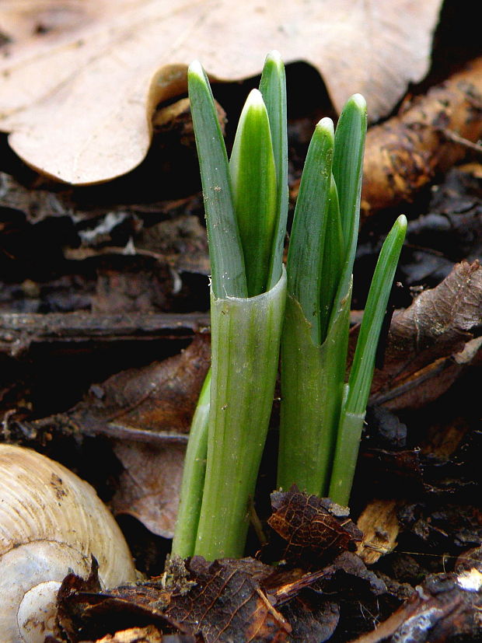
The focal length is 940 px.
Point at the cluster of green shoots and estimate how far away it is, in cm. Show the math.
Pixel: (277, 312)
Endpoints: (239, 553), (277, 56)
Size in the image = √((277 − 239)² + (553 − 56)²) = 498 px
Real size ≈ 6.7 cm
Depth = focal length × real size ÷ size in the image = 940 × 6.7 ÷ 498 = 12.6 cm
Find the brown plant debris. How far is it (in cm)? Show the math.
Pixel: (312, 527)
Endpoints: (271, 504), (354, 549)
Size in the image = √((354 − 271)² + (549 − 504)²) = 94 px
Real size ≈ 1.3 cm
Depth = focal length × real size ÷ size in the image = 940 × 1.3 ÷ 94 = 13.0 cm
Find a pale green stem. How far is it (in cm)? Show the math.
Pixel: (239, 413)
Endpoints: (218, 557), (283, 273)
Size in the image = √((283 − 218)² + (557 − 273)²) = 291 px
Real size ≈ 4.0 cm
Depth = focal length × real size ÷ size in the image = 940 × 4.0 ÷ 291 = 12.9 cm
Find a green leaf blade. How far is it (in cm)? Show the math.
Pixel: (278, 148)
Endpoints: (274, 50), (276, 281)
Size in the image = √((276 − 274)² + (281 − 50)²) = 231 px
Real size ≈ 3.0 cm
Depth = focal length × real size ÷ size in the image = 940 × 3.0 ÷ 231 = 12.2 cm
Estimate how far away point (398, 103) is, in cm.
20.6
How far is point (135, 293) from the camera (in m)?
0.19
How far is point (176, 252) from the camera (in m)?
0.19
